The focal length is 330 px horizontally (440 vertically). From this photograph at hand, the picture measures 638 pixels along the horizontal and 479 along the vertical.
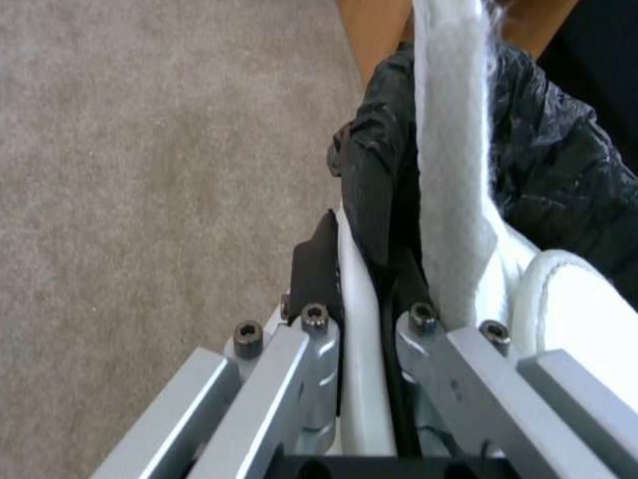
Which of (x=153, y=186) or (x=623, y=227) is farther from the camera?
(x=153, y=186)

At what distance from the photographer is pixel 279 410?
68 millimetres

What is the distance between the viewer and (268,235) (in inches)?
20.60

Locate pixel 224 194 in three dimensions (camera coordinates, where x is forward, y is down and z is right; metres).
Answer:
(0.531, -0.054, -0.153)

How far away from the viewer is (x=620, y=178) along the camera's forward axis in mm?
173

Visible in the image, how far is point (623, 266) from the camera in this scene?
0.603ft

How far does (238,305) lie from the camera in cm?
46.3

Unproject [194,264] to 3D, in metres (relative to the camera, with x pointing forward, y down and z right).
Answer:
(0.469, 0.027, -0.177)

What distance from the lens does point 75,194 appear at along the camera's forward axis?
458 millimetres

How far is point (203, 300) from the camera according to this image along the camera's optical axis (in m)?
0.451

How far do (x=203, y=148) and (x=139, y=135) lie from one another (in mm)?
98

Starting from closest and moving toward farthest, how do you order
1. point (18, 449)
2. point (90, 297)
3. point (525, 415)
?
point (525, 415)
point (18, 449)
point (90, 297)

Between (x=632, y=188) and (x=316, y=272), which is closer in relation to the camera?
(x=316, y=272)

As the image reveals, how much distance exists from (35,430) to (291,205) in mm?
387

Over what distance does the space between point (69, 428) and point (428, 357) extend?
0.419 metres

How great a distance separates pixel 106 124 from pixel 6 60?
0.562 feet

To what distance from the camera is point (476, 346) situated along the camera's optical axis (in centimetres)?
7.8
